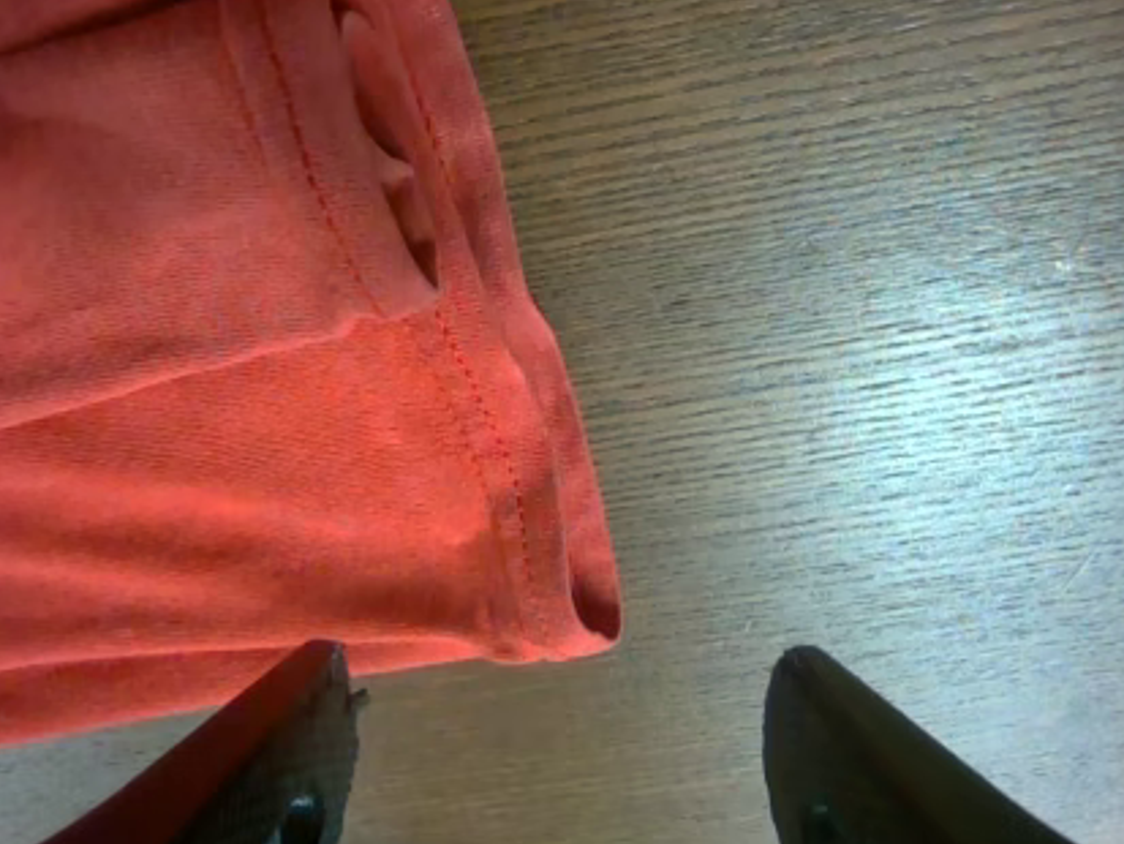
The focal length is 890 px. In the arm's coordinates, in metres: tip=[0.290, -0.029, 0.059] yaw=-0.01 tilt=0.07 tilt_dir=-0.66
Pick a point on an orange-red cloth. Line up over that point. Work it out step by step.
Orange-red cloth: pixel (140, 431)
Spot straight below the gripper: (539, 404)
Offset right in the picture ≈ -0.070 m
Offset up in the picture ≈ -0.007 m
Picture right, in the arm's axes = (cos(yaw), sin(yaw)) = (cos(-0.01), sin(-0.01)) = (1.000, -0.010)
Picture up, in the arm's axes = (-sin(yaw), cos(yaw)) = (0.010, 1.000)
Move = offset right × picture right + offset up × picture up = -0.070 × (1.000, -0.010) + (-0.007) × (0.010, 1.000) = (-0.070, -0.006) m
Goal = tip + move = (0.290, -0.029) + (-0.070, -0.006) = (0.220, -0.035) m
Length of the move = √((-0.070)² + (-0.006)²) = 0.070 m
Already lined up (within 0.02 m)? 0.070 ≥ 0.02, so no
